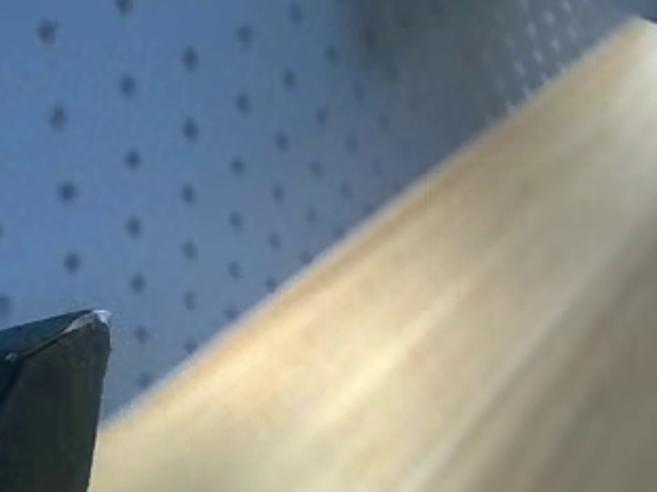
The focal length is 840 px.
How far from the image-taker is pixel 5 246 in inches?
8.61

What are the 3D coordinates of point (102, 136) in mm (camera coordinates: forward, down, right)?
(231, -30, -63)

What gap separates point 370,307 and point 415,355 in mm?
31

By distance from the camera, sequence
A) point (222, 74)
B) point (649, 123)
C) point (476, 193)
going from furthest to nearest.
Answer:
point (649, 123), point (476, 193), point (222, 74)

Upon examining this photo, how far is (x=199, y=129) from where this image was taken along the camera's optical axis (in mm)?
265

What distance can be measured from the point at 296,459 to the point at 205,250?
0.082 metres

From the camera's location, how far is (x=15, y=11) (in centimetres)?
19.0

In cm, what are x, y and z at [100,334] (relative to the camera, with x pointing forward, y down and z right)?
(10.4, 1.1, -2.9)

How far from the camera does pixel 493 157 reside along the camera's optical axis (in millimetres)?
456

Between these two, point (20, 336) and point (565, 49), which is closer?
point (20, 336)

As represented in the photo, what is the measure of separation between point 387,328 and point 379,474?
73mm

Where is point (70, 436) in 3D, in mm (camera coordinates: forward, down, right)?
(90, 21, -28)

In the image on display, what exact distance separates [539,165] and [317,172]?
6.62 inches

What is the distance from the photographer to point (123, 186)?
247mm

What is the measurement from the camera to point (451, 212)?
0.415m

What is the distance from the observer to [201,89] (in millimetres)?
257

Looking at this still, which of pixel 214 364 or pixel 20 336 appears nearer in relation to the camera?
pixel 20 336

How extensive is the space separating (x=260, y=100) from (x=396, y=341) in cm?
11.8

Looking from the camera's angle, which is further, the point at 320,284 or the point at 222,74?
the point at 320,284

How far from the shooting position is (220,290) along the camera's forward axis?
1.049 ft

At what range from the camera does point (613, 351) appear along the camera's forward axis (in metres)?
0.352

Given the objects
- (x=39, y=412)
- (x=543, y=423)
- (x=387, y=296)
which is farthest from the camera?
(x=387, y=296)

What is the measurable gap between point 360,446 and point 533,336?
99 millimetres
